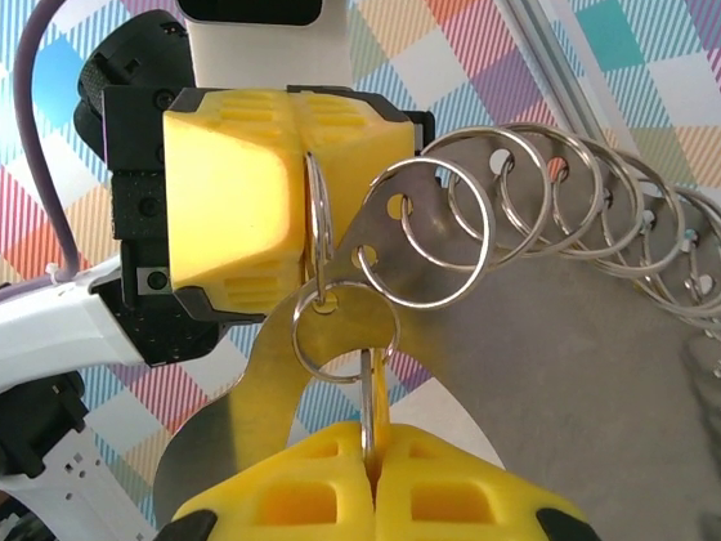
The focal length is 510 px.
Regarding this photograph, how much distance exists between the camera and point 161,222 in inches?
5.89

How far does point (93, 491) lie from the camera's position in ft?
1.472

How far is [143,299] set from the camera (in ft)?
0.520

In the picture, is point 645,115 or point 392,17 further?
point 392,17

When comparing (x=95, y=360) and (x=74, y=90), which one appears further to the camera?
(x=74, y=90)

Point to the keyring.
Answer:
(487, 241)

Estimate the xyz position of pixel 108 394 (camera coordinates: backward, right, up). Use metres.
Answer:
(-0.788, -0.391, -0.193)

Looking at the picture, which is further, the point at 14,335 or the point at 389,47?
the point at 389,47

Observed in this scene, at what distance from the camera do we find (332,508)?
0.072 meters

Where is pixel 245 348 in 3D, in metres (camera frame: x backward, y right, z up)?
(-0.798, -0.181, -0.122)

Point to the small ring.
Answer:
(344, 331)

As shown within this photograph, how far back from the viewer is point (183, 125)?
0.090 meters

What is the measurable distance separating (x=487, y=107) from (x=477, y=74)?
51mm

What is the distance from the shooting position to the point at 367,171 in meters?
0.088

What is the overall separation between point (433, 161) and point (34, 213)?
0.782 meters

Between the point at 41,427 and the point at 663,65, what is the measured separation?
72.0 cm

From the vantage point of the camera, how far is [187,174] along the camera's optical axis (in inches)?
3.55

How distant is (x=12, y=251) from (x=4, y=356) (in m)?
0.484

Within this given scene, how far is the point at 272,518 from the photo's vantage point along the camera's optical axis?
7.1cm
